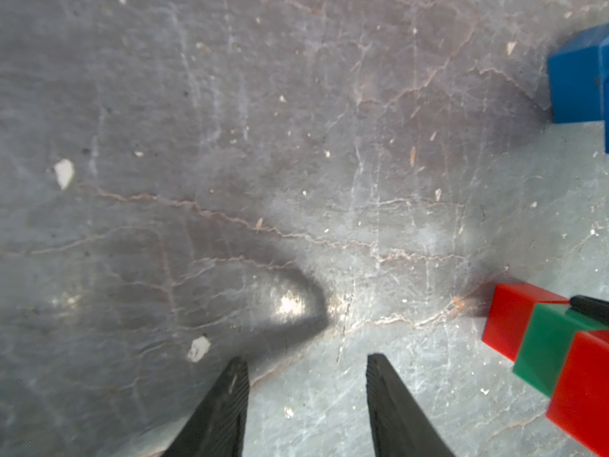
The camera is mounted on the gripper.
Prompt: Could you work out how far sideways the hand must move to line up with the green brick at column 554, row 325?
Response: The arm's lateral step to align the jaws with the green brick at column 554, row 325 is 107 mm right.

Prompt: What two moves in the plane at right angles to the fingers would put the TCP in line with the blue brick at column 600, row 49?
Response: To line the gripper up with the blue brick at column 600, row 49, it should move 123 mm right and 94 mm up.

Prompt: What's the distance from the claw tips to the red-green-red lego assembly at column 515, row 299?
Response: The distance separating the red-green-red lego assembly at column 515, row 299 from the fingertips is 115 mm.

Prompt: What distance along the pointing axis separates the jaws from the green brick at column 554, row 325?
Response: In the gripper's forward direction, the gap from the tips to the green brick at column 554, row 325 measures 24 mm.

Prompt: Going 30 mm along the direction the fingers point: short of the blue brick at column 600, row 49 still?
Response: Yes.

